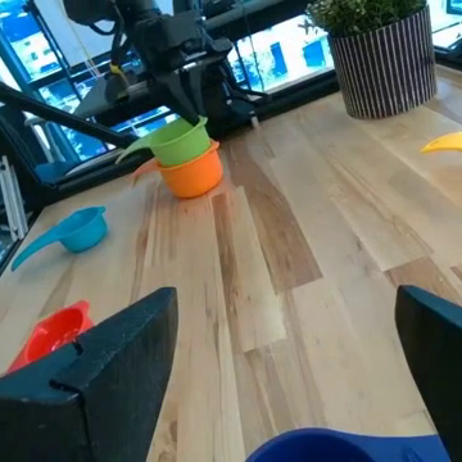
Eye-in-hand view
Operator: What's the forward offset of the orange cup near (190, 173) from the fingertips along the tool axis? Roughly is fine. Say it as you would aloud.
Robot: forty-three centimetres
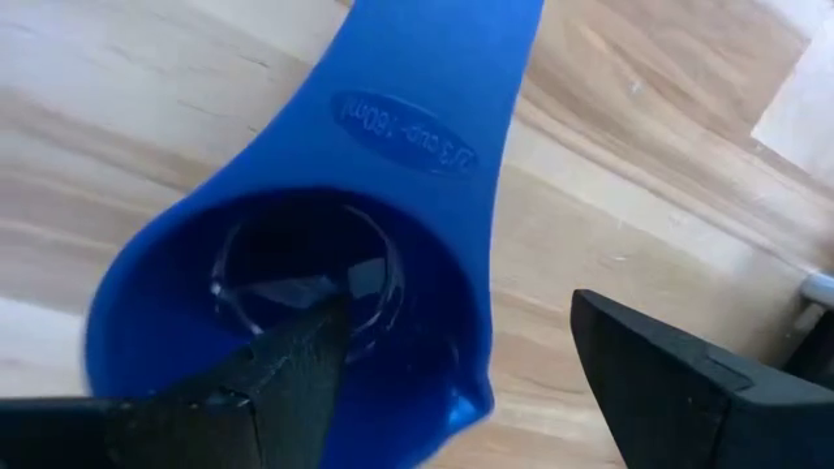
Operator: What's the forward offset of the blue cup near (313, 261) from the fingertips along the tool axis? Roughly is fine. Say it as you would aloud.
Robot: one centimetre
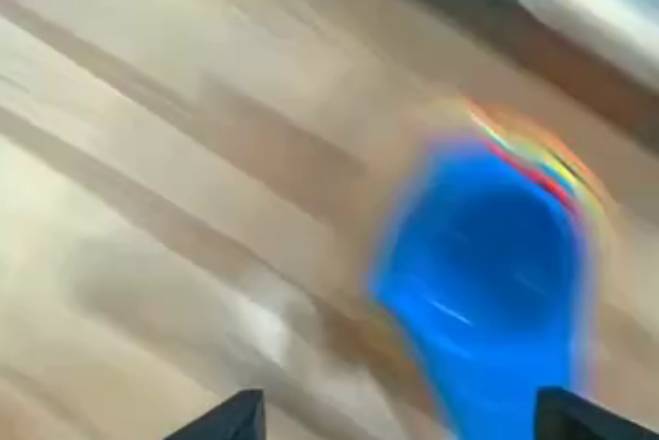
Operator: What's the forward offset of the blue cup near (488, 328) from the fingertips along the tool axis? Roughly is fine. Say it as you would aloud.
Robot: twelve centimetres
